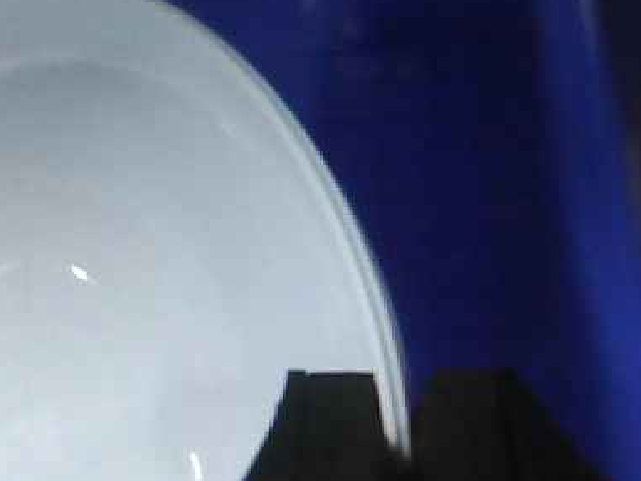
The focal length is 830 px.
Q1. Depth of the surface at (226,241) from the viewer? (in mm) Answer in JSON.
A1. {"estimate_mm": 144}

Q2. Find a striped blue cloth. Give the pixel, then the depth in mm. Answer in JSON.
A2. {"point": null, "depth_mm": null}

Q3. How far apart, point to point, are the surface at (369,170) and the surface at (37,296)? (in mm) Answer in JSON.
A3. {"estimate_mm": 361}

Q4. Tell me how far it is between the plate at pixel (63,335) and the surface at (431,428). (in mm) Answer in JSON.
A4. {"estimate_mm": 88}

